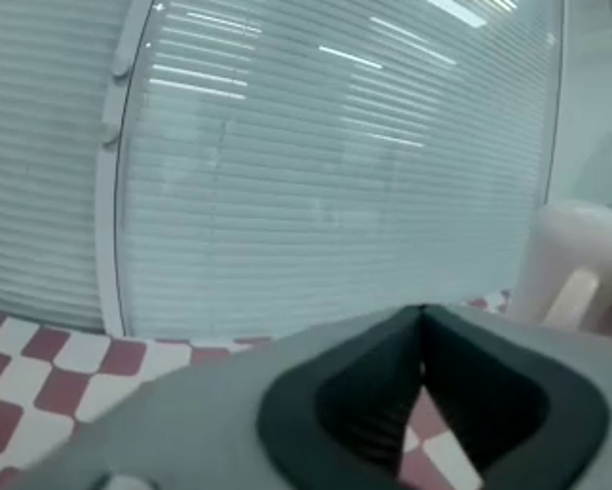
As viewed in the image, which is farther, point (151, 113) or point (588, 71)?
point (588, 71)

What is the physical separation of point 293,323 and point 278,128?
37.1 cm

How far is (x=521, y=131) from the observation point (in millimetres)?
593

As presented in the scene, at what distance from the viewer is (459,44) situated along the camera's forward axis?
0.48 meters

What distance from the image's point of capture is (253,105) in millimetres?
460

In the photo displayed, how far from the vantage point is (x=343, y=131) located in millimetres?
507

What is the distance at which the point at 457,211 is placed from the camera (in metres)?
0.62

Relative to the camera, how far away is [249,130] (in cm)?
47.3

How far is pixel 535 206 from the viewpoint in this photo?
2.241 ft

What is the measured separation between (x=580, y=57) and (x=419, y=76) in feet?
2.56

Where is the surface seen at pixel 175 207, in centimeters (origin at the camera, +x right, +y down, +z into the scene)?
(-21.5, -5.3, 48.8)

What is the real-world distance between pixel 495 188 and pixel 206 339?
73.0cm

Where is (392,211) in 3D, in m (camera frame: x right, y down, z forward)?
(0.177, -0.066, 0.581)

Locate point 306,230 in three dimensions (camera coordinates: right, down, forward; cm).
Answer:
(0.1, -2.6, 55.3)

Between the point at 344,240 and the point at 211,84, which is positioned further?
the point at 344,240

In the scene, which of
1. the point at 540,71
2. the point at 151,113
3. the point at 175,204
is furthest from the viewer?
the point at 540,71

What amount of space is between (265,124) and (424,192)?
362mm

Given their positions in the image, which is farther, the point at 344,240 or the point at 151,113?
the point at 344,240

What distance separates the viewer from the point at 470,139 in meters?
0.57

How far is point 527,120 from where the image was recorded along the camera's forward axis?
1.918ft

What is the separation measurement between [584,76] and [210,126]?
1.21 meters

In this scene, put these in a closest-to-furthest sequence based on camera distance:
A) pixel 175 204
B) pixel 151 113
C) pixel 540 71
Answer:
pixel 151 113, pixel 175 204, pixel 540 71

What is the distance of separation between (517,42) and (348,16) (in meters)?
0.52
